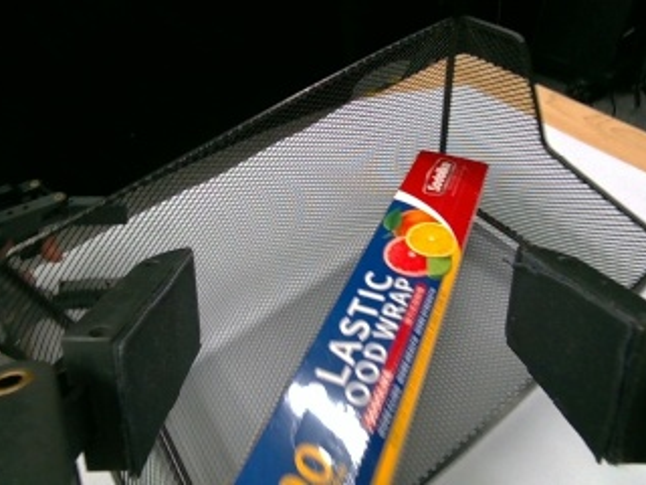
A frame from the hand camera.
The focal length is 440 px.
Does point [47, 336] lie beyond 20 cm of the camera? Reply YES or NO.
YES.
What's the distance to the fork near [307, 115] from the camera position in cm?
I don't see a fork.
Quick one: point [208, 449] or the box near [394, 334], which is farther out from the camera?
Point [208, 449].
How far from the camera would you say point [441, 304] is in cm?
22.1 cm.
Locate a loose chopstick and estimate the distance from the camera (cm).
I can't find the loose chopstick in this picture.
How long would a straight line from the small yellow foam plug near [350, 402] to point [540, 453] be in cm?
This image doesn't seem to have a small yellow foam plug in it.
